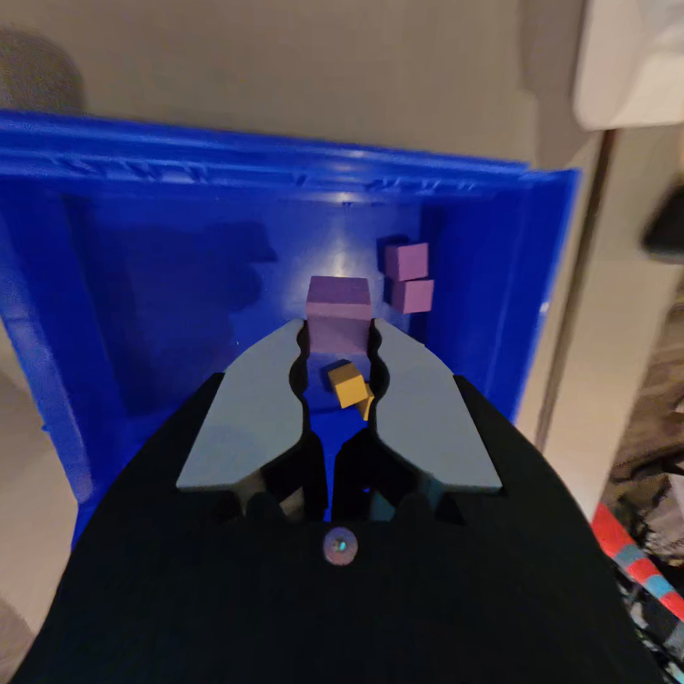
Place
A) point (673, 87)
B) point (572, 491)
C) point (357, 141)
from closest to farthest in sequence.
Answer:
point (357, 141), point (673, 87), point (572, 491)

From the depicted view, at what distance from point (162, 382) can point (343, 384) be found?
0.465 feet

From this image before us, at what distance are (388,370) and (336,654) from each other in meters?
0.067

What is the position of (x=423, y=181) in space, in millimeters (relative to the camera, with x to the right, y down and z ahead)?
(42, -84, 156)

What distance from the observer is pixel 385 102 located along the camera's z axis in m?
0.209

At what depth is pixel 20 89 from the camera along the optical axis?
0.155 metres

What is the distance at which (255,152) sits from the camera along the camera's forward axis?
113mm

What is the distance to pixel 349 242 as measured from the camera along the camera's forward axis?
0.233 meters

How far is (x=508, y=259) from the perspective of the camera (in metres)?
0.196

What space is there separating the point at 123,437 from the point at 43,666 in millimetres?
227

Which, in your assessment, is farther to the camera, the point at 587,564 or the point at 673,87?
the point at 673,87

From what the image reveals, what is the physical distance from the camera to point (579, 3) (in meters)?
0.225

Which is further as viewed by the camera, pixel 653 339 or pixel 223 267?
pixel 653 339

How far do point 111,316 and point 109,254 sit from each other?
42mm

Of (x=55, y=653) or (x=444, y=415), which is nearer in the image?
(x=55, y=653)

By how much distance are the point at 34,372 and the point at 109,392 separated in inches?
2.16

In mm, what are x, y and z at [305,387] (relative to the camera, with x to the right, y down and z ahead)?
(-13, 17, 108)

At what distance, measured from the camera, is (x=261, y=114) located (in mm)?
190

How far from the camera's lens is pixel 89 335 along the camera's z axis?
7.53 inches

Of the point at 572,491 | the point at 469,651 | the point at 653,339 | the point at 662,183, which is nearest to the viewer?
the point at 469,651

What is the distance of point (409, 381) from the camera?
9.2cm

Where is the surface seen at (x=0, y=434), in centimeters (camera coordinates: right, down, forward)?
(-24.2, 6.6, 20.8)

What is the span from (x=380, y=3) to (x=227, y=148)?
6.99 inches
